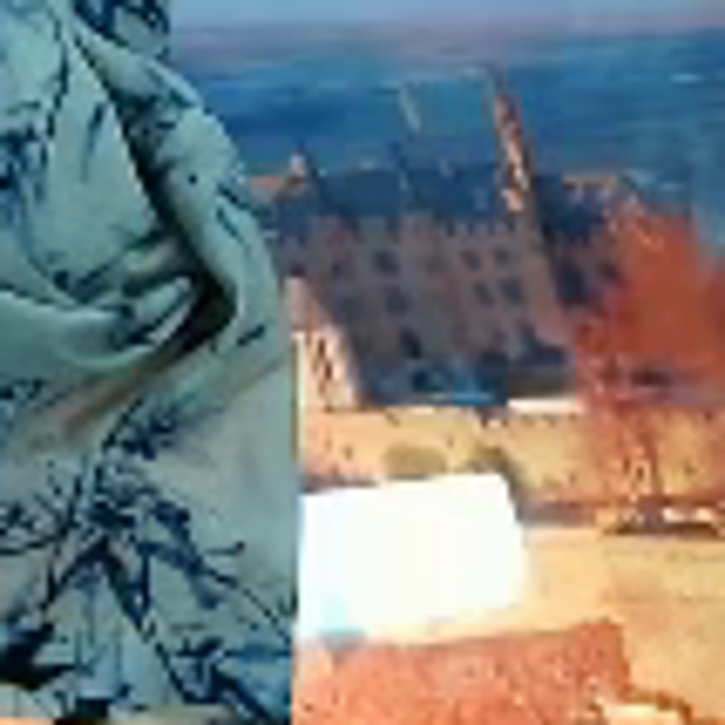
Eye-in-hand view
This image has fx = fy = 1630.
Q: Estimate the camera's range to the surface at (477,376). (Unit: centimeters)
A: 63.7
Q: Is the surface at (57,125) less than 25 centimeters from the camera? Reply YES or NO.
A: NO
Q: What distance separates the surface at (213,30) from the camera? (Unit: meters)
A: 0.685
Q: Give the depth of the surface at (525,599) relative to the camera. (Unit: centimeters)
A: 59.4
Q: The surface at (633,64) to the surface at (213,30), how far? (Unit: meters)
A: 0.187
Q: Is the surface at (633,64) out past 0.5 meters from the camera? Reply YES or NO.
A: YES
